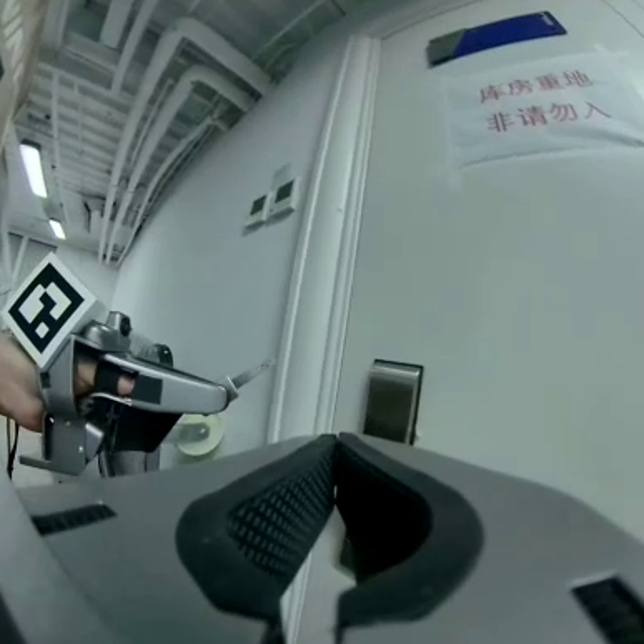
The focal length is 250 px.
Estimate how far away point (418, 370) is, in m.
0.297
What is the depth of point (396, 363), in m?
0.318
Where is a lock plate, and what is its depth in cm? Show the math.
Pixel: (390, 396)
Edges: (366, 398), (418, 405)
Span in pixels = √((418 - 366)² + (405 - 398)²) = 52 px
Physical span ≈ 6.7 cm
Depth = focal length · physical span / span in pixels = 250 · 6.7 / 52 = 32.2 cm
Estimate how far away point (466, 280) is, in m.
0.286
